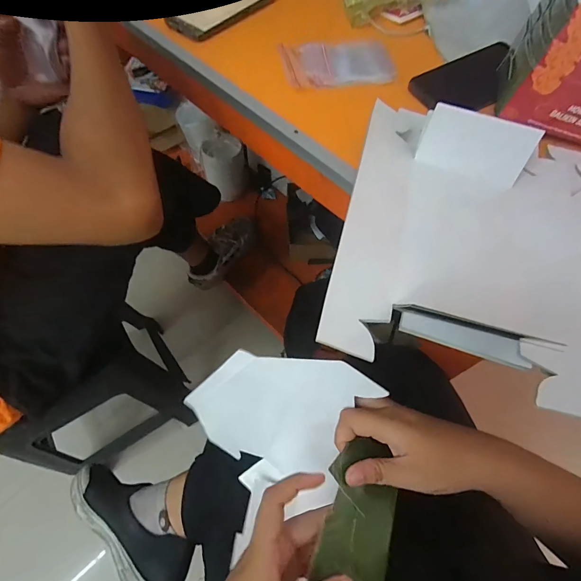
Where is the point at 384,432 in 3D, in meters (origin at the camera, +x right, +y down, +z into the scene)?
(0.077, 0.116, 0.289)

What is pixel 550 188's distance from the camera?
0.372m

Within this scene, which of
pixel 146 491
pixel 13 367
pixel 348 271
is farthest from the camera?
pixel 146 491

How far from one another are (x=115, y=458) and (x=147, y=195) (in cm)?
85.5

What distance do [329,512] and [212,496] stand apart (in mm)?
301

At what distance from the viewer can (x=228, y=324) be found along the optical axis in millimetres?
1254

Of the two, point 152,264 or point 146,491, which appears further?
point 152,264

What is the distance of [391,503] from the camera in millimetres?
292

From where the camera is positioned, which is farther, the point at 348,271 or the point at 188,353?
the point at 188,353

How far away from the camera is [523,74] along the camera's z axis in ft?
1.196

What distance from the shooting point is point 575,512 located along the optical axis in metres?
0.254

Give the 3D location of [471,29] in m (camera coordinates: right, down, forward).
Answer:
(0.257, -0.371, 0.501)

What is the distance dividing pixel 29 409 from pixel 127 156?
1.445ft

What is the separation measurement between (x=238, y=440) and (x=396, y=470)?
0.231 meters

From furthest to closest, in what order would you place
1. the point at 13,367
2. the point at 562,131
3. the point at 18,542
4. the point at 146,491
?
the point at 18,542, the point at 146,491, the point at 13,367, the point at 562,131

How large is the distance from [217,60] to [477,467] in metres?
0.563

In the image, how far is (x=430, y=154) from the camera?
37.0cm

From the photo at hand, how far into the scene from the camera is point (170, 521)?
47.6 centimetres

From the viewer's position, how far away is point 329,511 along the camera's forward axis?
0.266 meters

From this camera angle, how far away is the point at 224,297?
1240 millimetres

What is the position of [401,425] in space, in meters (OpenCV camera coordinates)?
(0.091, 0.111, 0.291)

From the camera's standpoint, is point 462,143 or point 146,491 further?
point 146,491

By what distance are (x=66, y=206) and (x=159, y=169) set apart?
0.518 m
